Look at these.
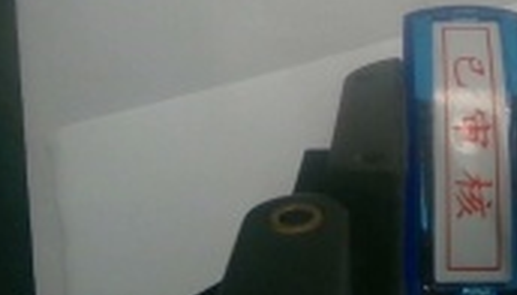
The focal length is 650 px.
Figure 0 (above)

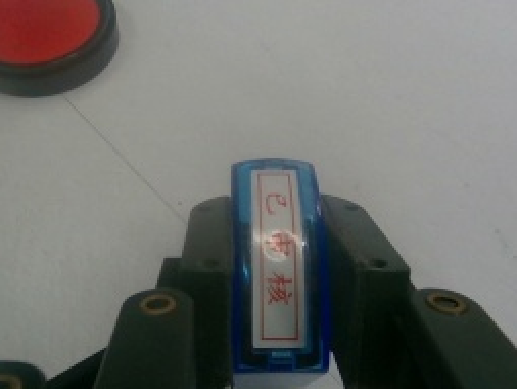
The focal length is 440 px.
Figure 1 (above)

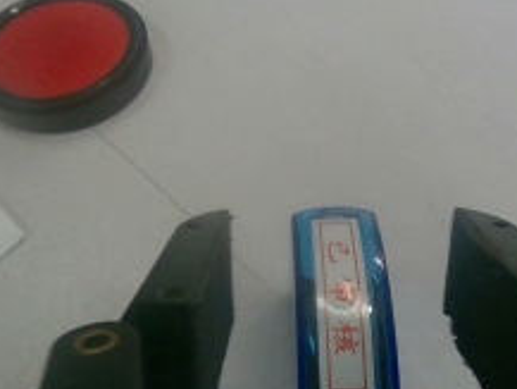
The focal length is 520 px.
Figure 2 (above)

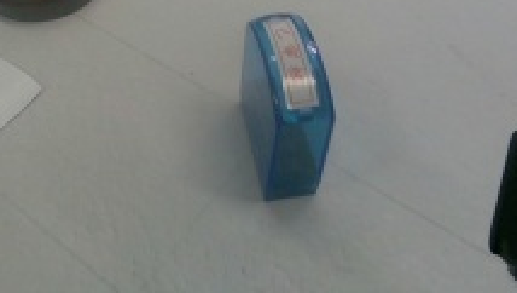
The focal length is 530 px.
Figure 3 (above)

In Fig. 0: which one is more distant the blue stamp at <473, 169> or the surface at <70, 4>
the surface at <70, 4>

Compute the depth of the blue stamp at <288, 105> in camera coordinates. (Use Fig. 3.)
0.170 m

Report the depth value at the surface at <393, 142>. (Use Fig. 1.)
0.190 m

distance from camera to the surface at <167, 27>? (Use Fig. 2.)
0.232 m

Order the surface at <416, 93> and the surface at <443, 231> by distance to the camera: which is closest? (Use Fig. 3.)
the surface at <443, 231>

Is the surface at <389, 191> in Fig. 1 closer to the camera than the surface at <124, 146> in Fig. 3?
yes

